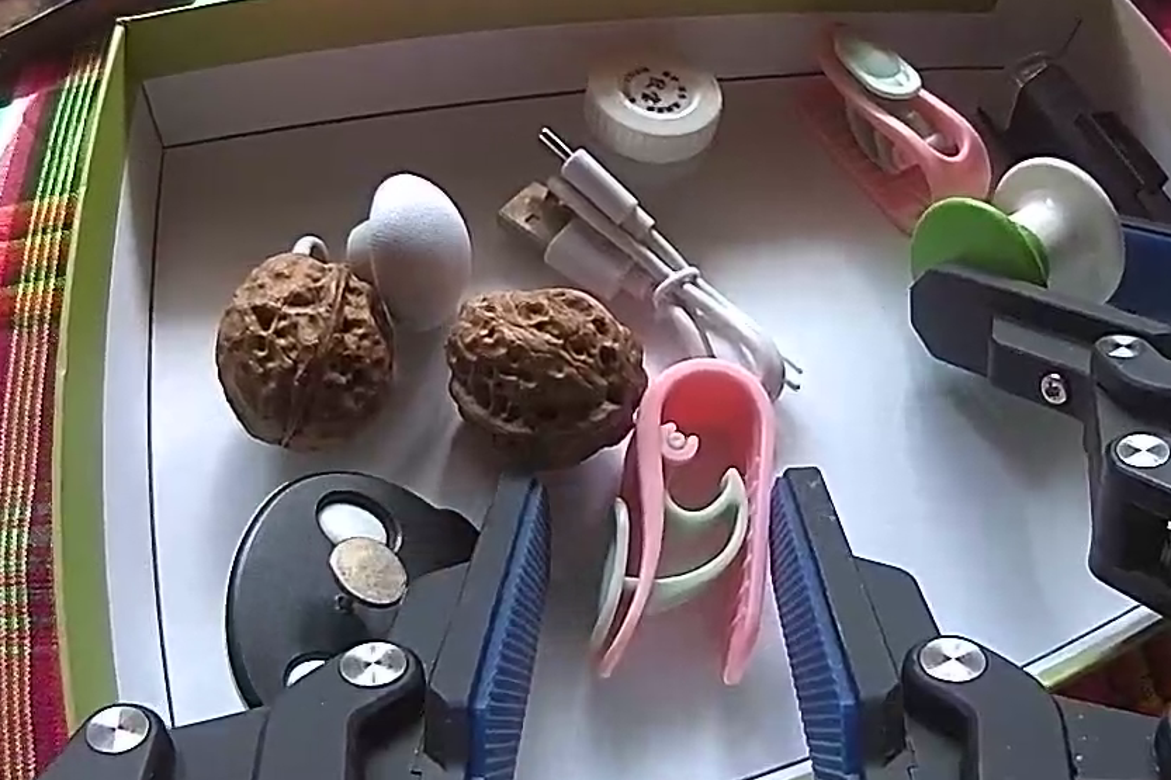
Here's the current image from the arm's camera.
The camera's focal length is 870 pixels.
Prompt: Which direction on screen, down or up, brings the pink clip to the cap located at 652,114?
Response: Up.

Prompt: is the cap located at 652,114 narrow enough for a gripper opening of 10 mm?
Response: No.

